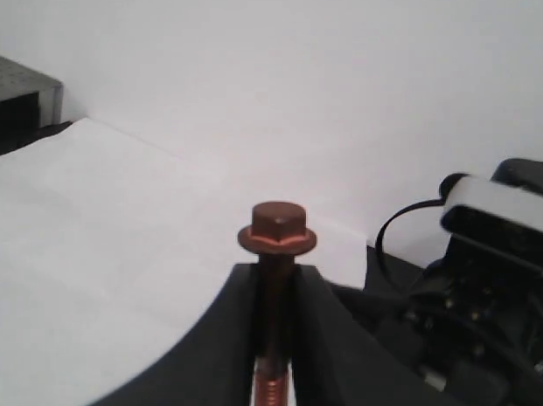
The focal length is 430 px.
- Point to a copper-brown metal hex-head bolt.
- 276,232
